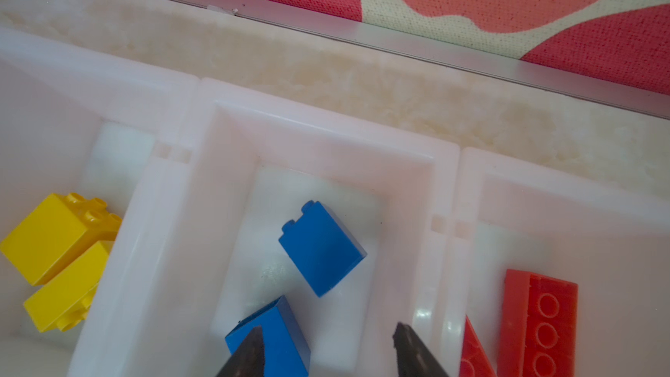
[request] Quick check: is the hand left or right of the yellow cube near (59, 305) in the frame?
[reply] Right
[request] Locate the blue square lego near (324, 250) first; is the yellow cube near (59, 305) on its left or right side in the image?
[reply] Left
[request] The yellow brick near (69, 222) is fixed in place; which horizontal direction should the blue square lego near (324, 250) be shifted to reach it?
[reply] Left
